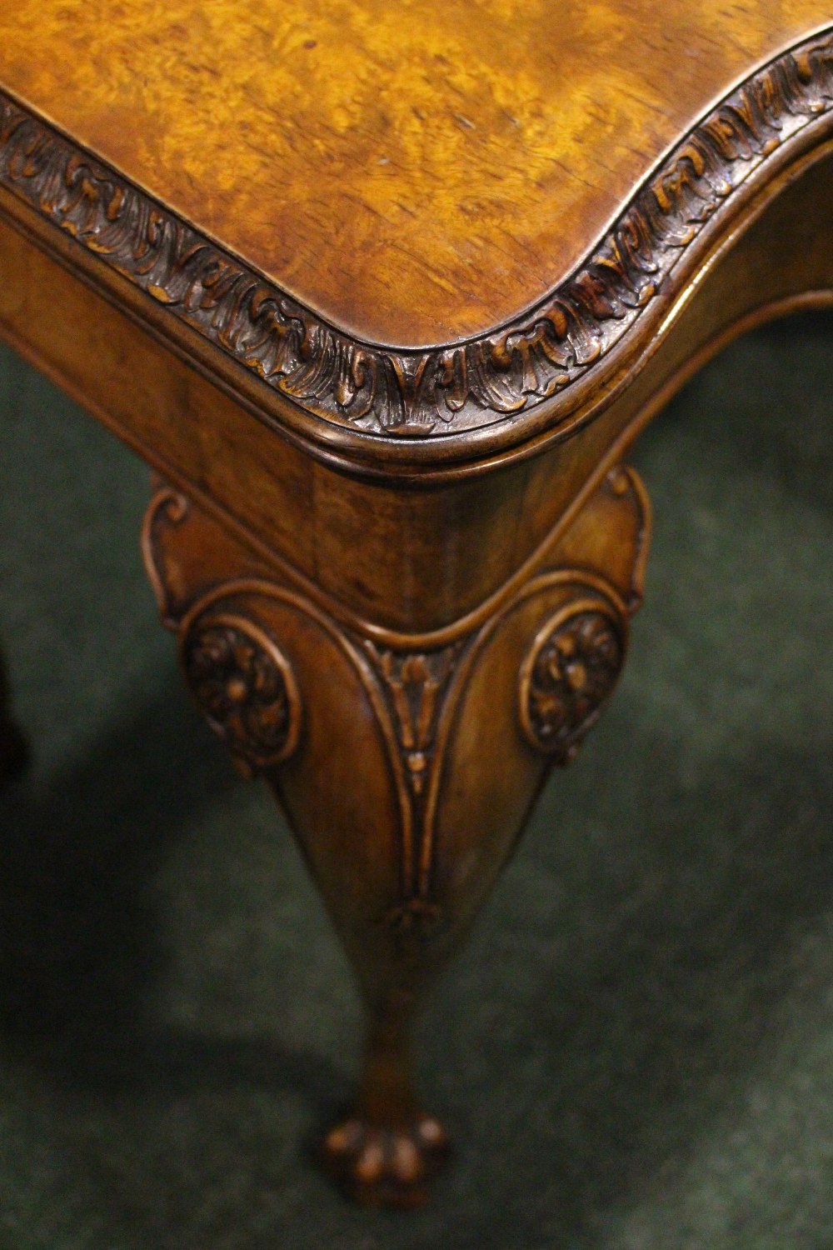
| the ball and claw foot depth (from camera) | 1.425 m |
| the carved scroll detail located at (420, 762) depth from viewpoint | 1.099 m |
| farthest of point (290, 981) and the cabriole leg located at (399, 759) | point (290, 981) |
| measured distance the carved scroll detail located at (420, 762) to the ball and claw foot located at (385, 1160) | 0.418 m |
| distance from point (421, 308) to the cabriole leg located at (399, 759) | 0.218 m |
